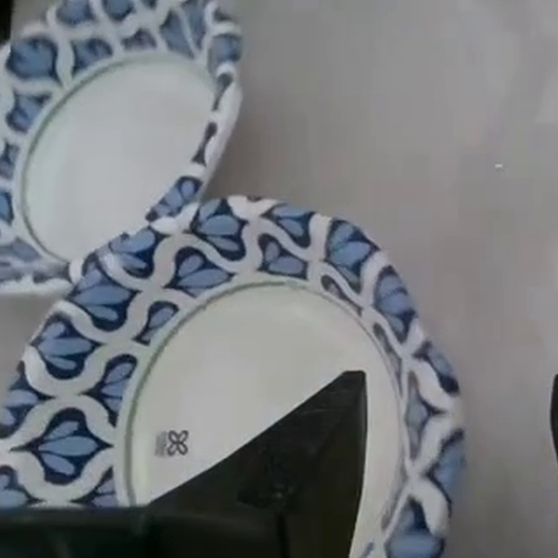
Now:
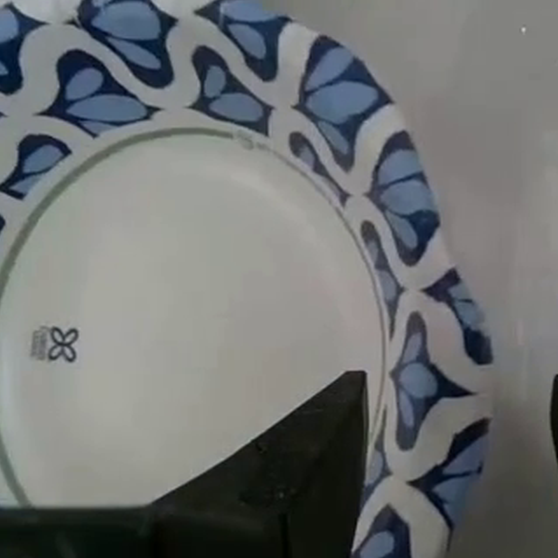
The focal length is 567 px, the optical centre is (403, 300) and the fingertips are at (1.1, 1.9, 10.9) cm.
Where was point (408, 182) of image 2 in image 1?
[396, 294]
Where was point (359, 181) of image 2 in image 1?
[366, 297]
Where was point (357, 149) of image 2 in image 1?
[362, 279]
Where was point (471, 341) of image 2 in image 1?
[443, 381]
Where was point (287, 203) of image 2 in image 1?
[325, 325]
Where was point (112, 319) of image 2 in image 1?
[212, 420]
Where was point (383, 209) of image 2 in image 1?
[383, 312]
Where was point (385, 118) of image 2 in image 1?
[377, 258]
